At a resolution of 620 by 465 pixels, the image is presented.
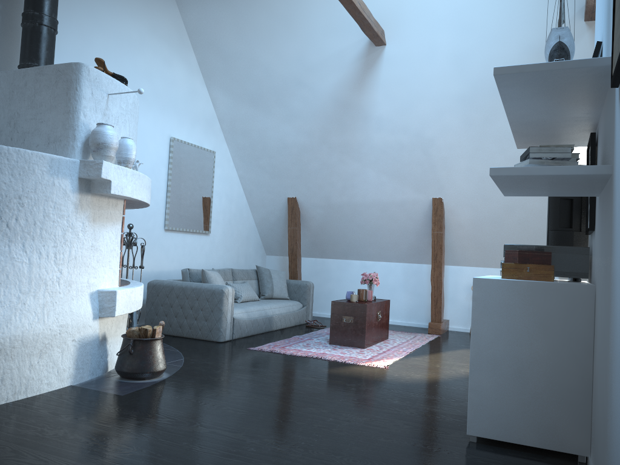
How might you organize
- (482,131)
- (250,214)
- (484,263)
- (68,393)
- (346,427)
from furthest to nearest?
(250,214)
(484,263)
(482,131)
(68,393)
(346,427)

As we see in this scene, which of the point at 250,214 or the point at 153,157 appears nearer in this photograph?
the point at 153,157

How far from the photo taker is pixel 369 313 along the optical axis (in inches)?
237

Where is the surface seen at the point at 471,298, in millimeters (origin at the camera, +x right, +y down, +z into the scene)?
(2347, 956, 7810)

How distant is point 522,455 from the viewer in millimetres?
2838

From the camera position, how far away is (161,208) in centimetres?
677

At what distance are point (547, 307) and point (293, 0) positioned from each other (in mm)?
4893

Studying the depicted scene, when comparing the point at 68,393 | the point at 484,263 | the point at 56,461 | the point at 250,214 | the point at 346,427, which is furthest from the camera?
the point at 250,214

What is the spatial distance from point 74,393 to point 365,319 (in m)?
3.20

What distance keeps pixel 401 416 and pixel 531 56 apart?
4271mm

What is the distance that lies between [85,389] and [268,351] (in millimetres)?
2072

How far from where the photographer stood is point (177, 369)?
4.46m

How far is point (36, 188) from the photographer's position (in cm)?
358

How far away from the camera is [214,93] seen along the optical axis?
757 centimetres

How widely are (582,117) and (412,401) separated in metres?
2.16

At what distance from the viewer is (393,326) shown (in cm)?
799

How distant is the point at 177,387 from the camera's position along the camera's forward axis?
3.84 metres

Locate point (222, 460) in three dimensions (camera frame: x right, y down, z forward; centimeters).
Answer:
(-42, 109, 256)

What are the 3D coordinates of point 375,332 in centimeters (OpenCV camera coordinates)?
(76, 117, 624)

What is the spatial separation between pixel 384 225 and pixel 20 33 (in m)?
5.11

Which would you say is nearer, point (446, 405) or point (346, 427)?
point (346, 427)

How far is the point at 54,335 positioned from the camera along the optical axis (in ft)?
11.8

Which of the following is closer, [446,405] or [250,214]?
[446,405]
